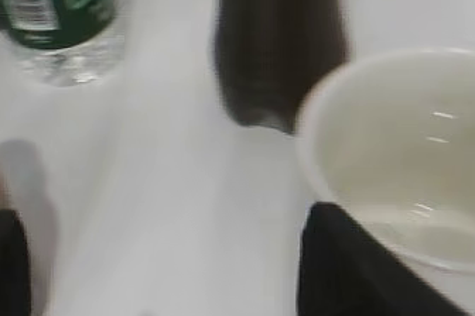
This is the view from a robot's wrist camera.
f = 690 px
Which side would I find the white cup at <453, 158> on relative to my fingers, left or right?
right
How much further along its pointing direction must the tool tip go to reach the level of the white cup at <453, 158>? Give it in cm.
9.9
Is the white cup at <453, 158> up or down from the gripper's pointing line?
down
